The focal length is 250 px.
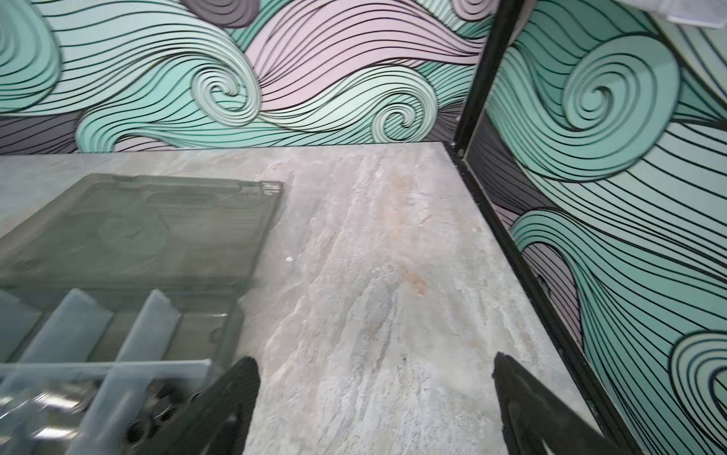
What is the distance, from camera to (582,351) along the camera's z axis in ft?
1.16

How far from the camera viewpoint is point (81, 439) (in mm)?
183

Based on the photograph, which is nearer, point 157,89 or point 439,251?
point 439,251

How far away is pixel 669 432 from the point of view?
0.27 metres

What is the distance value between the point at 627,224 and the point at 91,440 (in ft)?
1.75

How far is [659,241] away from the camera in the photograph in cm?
26.8

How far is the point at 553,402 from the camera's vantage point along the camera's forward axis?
0.232ft

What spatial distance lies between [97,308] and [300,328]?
0.21 metres

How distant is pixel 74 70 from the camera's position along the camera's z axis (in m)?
0.40

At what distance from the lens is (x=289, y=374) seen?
0.874 ft

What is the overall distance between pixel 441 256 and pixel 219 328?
0.29 m

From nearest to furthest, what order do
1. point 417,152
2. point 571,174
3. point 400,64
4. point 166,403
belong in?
1. point 166,403
2. point 571,174
3. point 400,64
4. point 417,152

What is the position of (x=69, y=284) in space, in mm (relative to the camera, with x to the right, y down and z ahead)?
(-359, 67, 303)

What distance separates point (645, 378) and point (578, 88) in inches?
13.25

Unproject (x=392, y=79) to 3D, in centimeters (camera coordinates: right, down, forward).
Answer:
(3.9, -25.9, 49.2)

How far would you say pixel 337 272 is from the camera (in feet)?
1.13

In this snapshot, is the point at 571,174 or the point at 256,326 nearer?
the point at 256,326

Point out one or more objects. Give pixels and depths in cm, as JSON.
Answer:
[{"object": "containers", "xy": [118, 334], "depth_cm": 27.3}]
